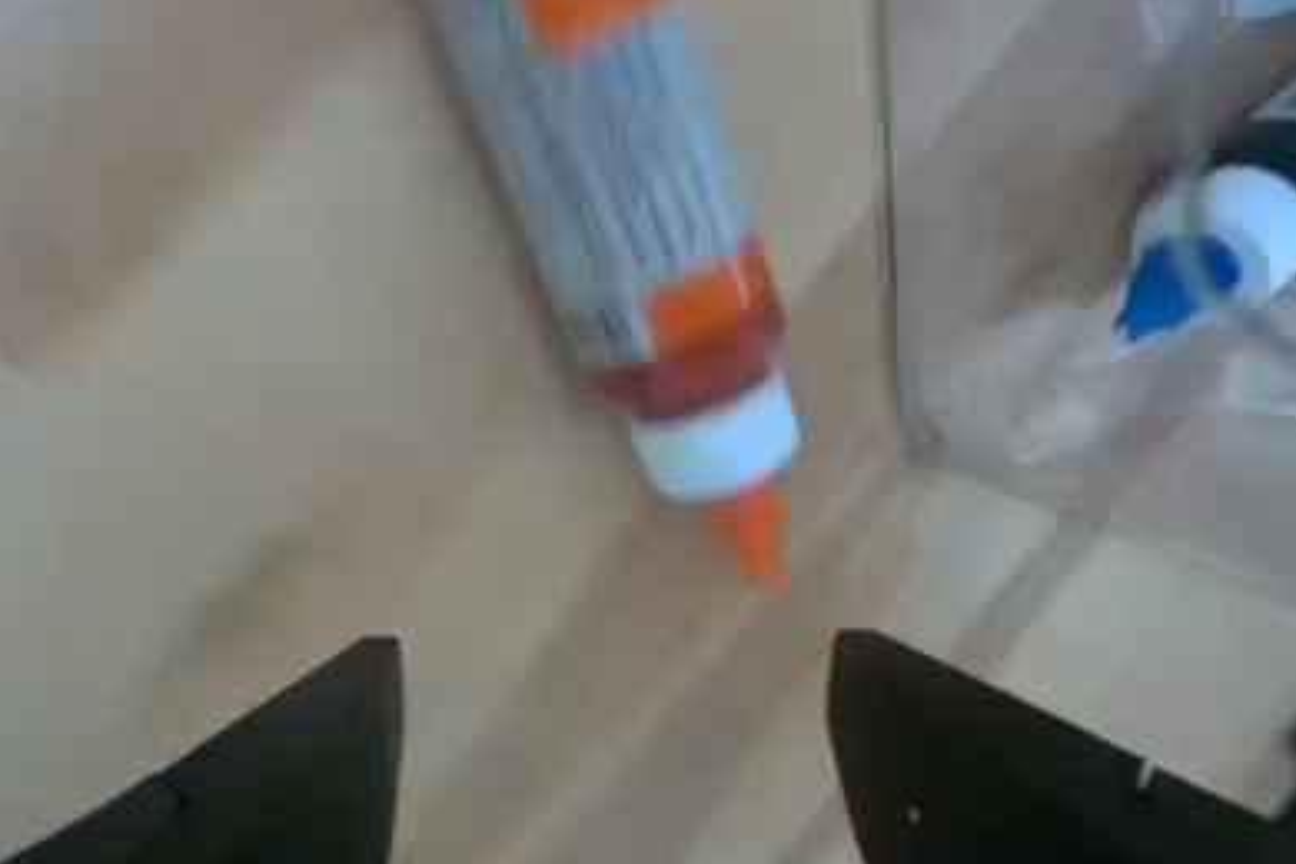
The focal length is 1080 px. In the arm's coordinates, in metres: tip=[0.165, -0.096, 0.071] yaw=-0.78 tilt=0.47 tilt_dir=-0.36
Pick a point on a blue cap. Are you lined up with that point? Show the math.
Blue cap: pixel (1158, 300)
Spot straight below the gripper: (370, 521)
Offset right in the image: about 0.181 m
Offset up in the image: about 0.040 m
Image right, in the arm's axes = (cos(yaw), sin(yaw)) = (cos(-0.78), sin(-0.78)) = (0.711, -0.703)
Image up, in the arm's axes = (-sin(yaw), cos(yaw)) = (0.703, 0.711)
Move = offset right * image right + offset up * image up = 0.181 * (0.711, -0.703) + 0.040 * (0.703, 0.711) = (0.157, -0.099) m
New position = tip + move = (0.165, -0.096) + (0.157, -0.099) = (0.322, -0.195) m
Distance to move = sqrt(0.157^2 + (-0.099)^2) = 0.186 m
Lined up (within 0.02 m)? 0.186 >= 0.02, so no
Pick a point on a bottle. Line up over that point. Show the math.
Bottle: pixel (559, 21)
Spot straight below the gripper: (370, 521)
Offset right in the image: about 0.022 m
Offset up in the image: about 0.081 m
Image right, in the arm's axes = (cos(yaw), sin(yaw)) = (cos(-0.78), sin(-0.78)) = (0.711, -0.703)
Image up, in the arm's axes = (-sin(yaw), cos(yaw)) = (0.703, 0.711)
Move = offset right * image right + offset up * image up = 0.022 * (0.711, -0.703) + 0.081 * (0.703, 0.711) = (0.073, 0.042) m
New position = tip + move = (0.165, -0.096) + (0.073, 0.042) = (0.238, -0.054) m
Distance to move = sqrt(0.073^2 + 0.042^2) = 0.084 m
Lined up before moving (within 0.02 m)? 0.084 >= 0.02, so no
